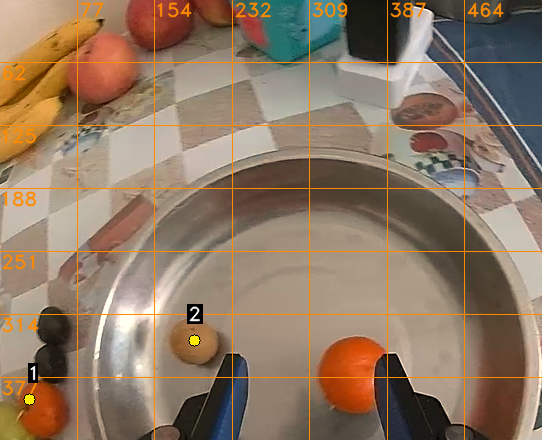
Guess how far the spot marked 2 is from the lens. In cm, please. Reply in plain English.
The spot marked 2 lies at roughly 19.0 cm from the camera.
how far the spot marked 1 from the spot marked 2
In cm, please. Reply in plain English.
The 3D distance between the spot marked 1 and the spot marked 2 comes to 12.5 cm.
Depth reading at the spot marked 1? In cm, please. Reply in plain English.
The range from the camera to the spot marked 1 is 18.6 cm.
